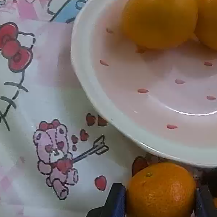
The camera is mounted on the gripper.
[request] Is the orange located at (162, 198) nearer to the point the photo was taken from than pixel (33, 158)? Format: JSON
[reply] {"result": true}
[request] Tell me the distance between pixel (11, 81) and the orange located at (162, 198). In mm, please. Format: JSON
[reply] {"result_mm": 127}
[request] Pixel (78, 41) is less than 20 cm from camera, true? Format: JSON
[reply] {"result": true}
